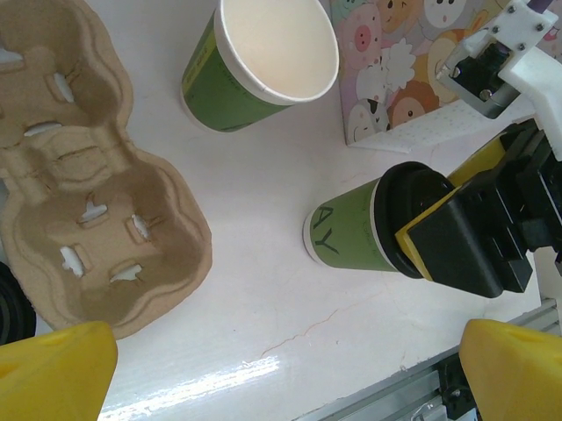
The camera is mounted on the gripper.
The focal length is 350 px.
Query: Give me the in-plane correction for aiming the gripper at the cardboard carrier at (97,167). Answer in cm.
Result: 11.0 to the left, 0.8 up
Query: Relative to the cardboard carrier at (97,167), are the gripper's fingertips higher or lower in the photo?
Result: lower
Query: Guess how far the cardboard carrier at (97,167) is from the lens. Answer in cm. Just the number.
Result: 20.0
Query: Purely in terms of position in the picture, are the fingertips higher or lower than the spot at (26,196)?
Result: lower
